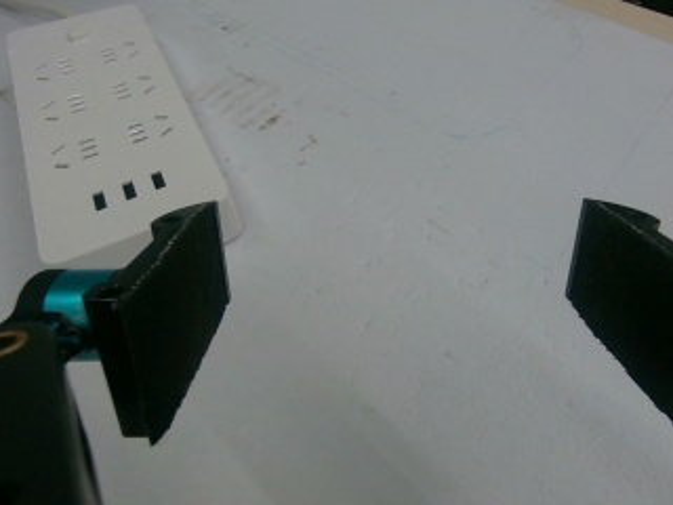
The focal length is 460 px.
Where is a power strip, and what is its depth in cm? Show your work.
Location: (118, 158)
Endpoints: (26, 157), (192, 119)
Span in pixels = √((192 − 26)² + (157 − 119)²) = 170 px
Physical span ≈ 8.5 cm
Distance from the camera = focal length × physical span / span in pixels = 460 × 8.5 / 170 = 23.0 cm
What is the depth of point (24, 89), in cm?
26.6
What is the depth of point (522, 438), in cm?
18.0
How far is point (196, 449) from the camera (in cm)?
17.9
